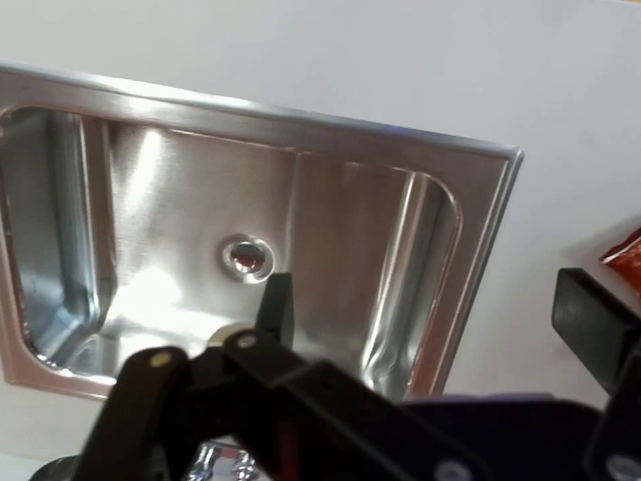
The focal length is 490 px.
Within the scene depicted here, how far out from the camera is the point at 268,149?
495 mm

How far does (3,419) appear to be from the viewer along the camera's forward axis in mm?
609

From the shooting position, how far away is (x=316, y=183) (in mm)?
510

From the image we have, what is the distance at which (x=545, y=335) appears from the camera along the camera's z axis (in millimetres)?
458

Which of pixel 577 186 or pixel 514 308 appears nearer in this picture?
pixel 577 186

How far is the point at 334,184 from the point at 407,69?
16.5 centimetres

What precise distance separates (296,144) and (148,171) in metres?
0.207

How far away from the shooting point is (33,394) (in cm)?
58.4

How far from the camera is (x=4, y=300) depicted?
0.518 m

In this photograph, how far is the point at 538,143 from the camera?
37.9 cm

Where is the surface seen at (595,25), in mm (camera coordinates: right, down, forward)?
(194, -152, 338)

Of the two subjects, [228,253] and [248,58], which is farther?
[228,253]

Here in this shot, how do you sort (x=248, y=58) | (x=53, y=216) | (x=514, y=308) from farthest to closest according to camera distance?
(x=53, y=216)
(x=514, y=308)
(x=248, y=58)

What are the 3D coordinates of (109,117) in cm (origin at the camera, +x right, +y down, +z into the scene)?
(-17.9, -10.4, 41.6)

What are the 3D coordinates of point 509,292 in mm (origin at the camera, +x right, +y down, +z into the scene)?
(173, 48, 443)

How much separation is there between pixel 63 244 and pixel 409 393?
16.66 inches

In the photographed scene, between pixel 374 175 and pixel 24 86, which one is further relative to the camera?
pixel 374 175

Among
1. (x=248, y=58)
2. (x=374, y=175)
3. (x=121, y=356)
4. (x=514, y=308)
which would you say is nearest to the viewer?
(x=248, y=58)

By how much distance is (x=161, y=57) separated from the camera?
0.387 m

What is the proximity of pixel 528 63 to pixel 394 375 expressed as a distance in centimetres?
35.5

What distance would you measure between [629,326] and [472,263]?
31.8 cm

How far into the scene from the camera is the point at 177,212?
1.811 ft

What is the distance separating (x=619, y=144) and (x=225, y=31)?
1.037 feet
